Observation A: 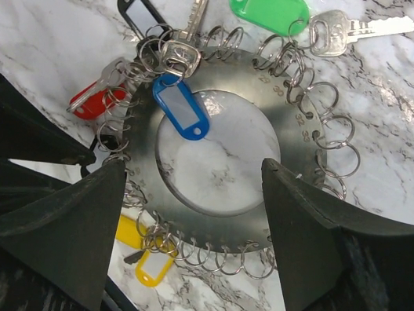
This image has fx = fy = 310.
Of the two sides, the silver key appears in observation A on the right.
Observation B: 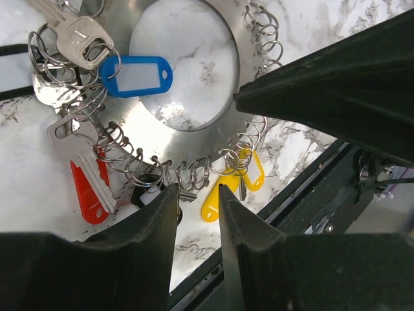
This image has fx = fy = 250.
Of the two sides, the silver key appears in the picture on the left.
